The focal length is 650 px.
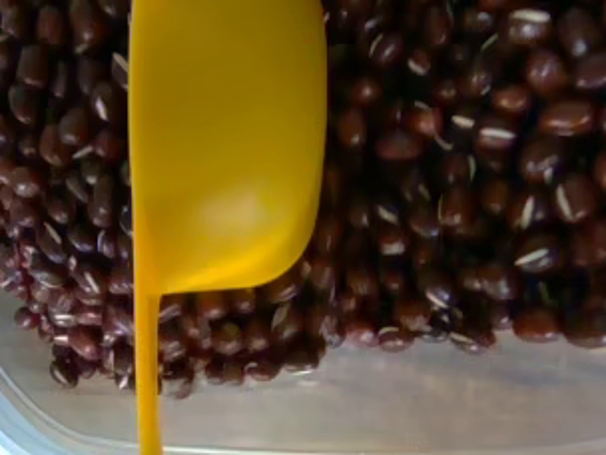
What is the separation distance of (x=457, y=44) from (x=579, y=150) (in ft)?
0.074

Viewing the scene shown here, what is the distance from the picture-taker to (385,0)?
103 mm

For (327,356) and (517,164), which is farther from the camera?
(327,356)

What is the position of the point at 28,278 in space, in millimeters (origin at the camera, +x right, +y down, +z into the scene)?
(-62, 11, 139)

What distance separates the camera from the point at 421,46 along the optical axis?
10.4 cm

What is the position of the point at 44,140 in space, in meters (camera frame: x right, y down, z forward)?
(-0.050, -0.017, 0.121)

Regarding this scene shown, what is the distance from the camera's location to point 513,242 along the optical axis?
0.104m

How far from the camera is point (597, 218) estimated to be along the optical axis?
0.099 m

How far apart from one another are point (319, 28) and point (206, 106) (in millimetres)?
23

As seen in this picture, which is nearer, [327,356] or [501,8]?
[501,8]

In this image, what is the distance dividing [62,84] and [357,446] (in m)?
0.125

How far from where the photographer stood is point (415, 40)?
10.4 centimetres

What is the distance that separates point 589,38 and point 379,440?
11.9cm

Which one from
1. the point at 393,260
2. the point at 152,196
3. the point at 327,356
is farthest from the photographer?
the point at 327,356

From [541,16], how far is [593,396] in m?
0.089

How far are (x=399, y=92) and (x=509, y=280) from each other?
3.3cm

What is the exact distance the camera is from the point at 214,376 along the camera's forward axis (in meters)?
0.131

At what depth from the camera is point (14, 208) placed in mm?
130

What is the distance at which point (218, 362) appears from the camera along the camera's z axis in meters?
0.131

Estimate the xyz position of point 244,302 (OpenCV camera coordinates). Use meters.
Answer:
(-0.011, 0.014, 0.121)

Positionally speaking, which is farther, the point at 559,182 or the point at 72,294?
the point at 72,294

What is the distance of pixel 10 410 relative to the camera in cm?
13.4

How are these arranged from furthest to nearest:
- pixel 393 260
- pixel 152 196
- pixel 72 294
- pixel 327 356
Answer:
pixel 327 356
pixel 72 294
pixel 393 260
pixel 152 196
